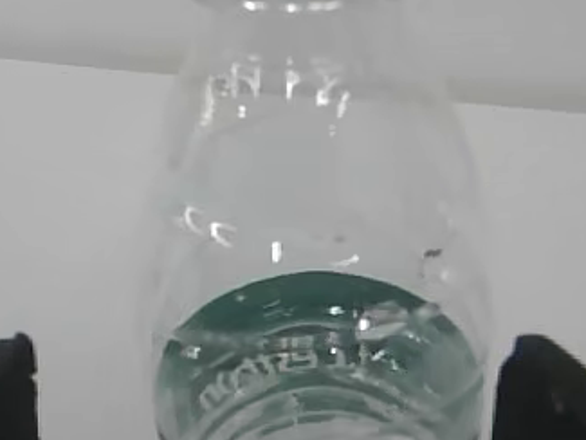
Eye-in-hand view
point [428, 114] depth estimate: 425mm
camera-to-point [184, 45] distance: 483mm
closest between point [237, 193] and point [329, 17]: point [237, 193]
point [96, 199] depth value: 373mm
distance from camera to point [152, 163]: 396mm
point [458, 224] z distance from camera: 346mm
